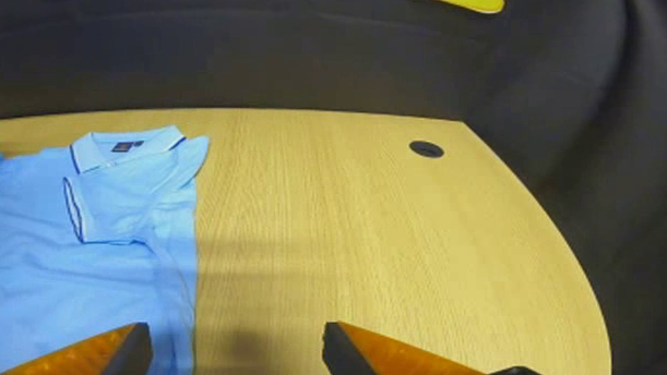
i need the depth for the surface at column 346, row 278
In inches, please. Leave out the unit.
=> 12.9
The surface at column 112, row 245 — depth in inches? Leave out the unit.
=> 12.0
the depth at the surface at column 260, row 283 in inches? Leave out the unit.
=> 11.9
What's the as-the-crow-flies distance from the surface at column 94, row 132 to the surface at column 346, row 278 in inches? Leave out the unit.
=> 18.2
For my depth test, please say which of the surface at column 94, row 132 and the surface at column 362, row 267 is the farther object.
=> surface at column 94, row 132
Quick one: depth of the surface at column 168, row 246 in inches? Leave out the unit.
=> 12.3
